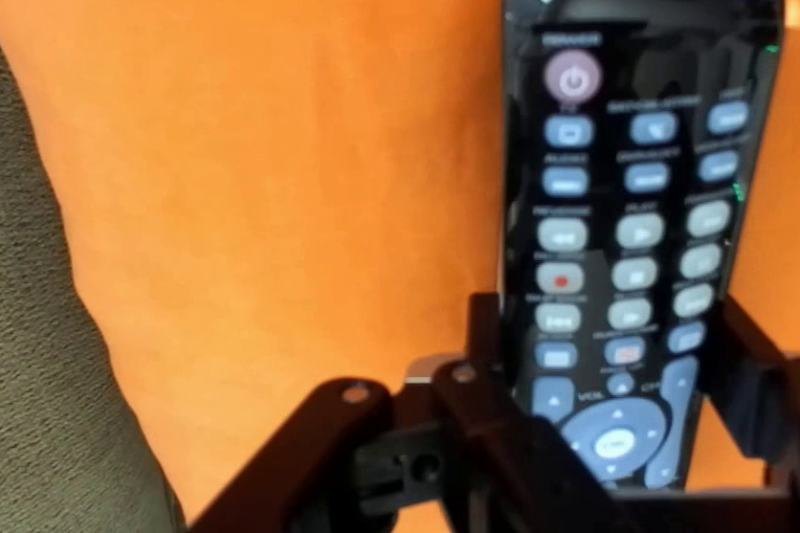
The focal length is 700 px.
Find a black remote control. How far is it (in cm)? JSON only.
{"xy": [643, 11], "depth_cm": 11.1}
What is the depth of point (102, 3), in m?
0.161
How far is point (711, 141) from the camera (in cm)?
12.4
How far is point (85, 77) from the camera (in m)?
0.169
